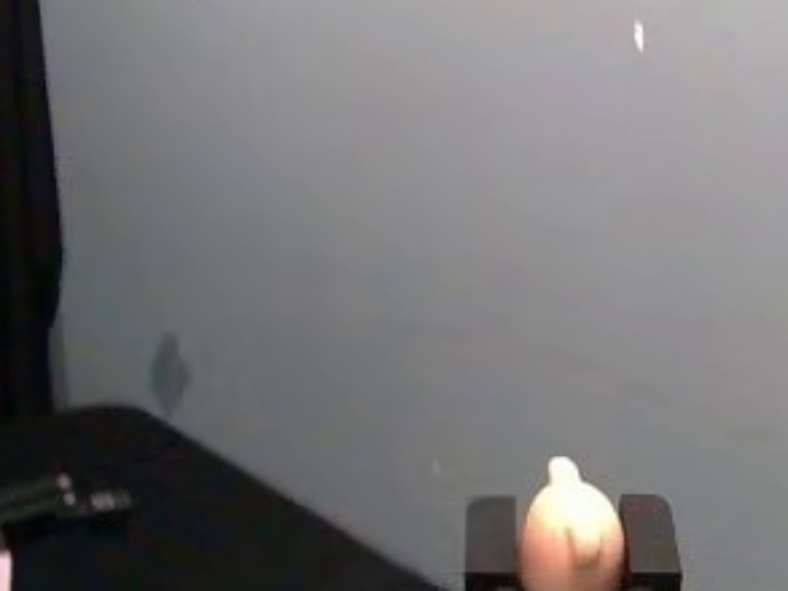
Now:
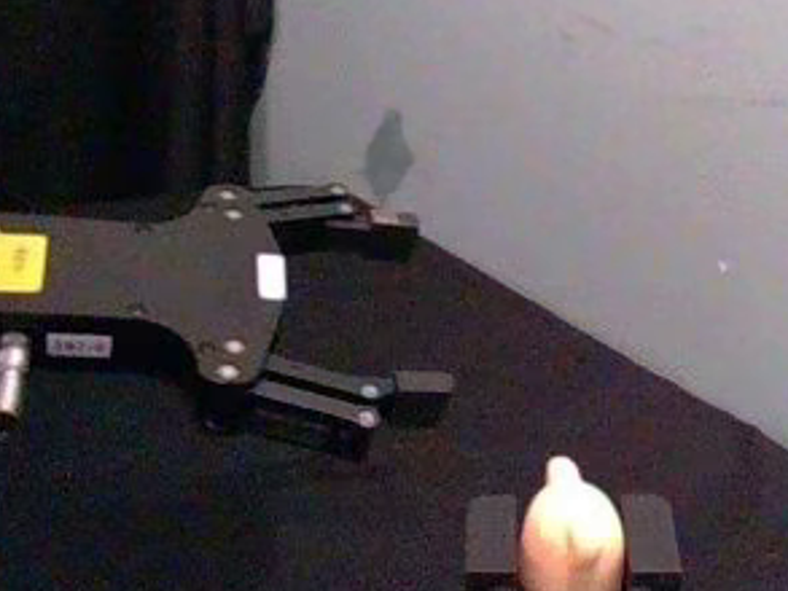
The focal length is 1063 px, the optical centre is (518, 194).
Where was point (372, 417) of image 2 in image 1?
out of view
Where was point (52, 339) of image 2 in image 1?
out of view
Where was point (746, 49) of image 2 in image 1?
[429, 291]
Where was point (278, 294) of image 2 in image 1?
out of view
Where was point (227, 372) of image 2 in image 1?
out of view
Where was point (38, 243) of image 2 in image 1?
out of view
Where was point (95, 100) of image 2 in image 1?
out of view
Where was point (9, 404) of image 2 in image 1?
out of view
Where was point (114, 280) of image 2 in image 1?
out of view
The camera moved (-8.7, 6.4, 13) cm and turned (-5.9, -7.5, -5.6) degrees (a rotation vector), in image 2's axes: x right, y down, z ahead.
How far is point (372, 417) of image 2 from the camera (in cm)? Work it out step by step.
Match in image 1: out of view, so can't triangulate
Depth by eye ≈ 30.9 cm
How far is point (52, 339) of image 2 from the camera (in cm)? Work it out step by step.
Match in image 1: out of view, so can't triangulate
Depth by eye ≈ 30.8 cm
